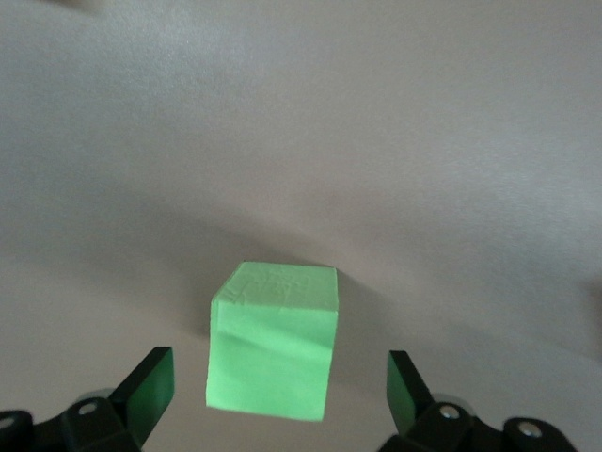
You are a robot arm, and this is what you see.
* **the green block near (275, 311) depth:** 160 mm
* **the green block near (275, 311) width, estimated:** 55 mm
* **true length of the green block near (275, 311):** 78 mm
